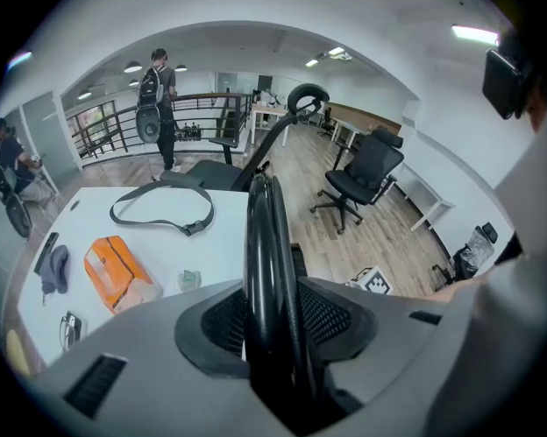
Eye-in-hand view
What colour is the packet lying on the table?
Mostly orange.
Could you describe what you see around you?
I'm in a bright, office-like room with a wood-look floor, white walls and ceiling lights. In front of me is a table with a strap, a bright packet and a few small items on it, and there are office chairs and desks beyond. A person with a backpack stands near a railing, and another person is at the far left.
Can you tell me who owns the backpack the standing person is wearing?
I can't tell who owns it just from looking at it.
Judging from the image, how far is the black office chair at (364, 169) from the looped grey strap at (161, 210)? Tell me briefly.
Straight line: 175.8 cm.
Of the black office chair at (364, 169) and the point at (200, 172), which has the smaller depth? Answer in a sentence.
The point at (200, 172) is closer.
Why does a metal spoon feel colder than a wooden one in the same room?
Metal conducts heat away from your hand faster than wood does.
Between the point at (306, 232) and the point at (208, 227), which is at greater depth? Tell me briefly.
The point at (306, 232), by depth.
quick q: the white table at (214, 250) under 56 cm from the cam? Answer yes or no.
Yes.
